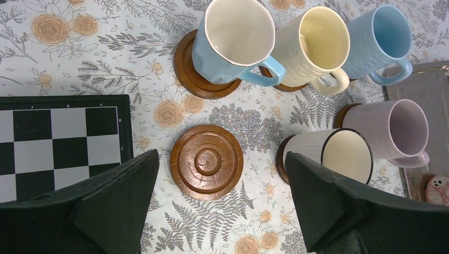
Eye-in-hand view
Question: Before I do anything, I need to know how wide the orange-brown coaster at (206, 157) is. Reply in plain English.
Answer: Measured across, the orange-brown coaster at (206, 157) comes to 10.8 cm.

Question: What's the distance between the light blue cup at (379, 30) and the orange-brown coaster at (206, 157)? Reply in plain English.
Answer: The distance from the light blue cup at (379, 30) to the orange-brown coaster at (206, 157) is 37.2 cm.

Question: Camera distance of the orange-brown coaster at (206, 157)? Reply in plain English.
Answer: The distance between the lens and the orange-brown coaster at (206, 157) is 33.5 cm.

